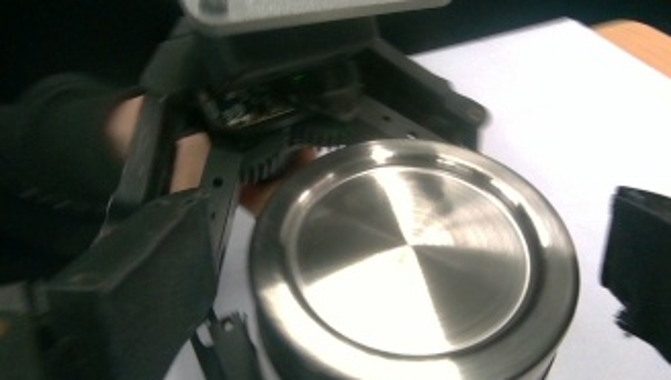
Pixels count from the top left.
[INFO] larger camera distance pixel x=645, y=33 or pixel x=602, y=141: pixel x=645, y=33
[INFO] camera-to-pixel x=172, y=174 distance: 14.1cm
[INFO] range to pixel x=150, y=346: 6.9cm
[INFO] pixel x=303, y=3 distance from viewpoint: 9.3cm
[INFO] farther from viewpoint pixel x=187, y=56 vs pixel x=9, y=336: pixel x=187, y=56
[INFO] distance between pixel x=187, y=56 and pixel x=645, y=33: 59.7cm
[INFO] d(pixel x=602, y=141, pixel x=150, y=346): 40.8cm
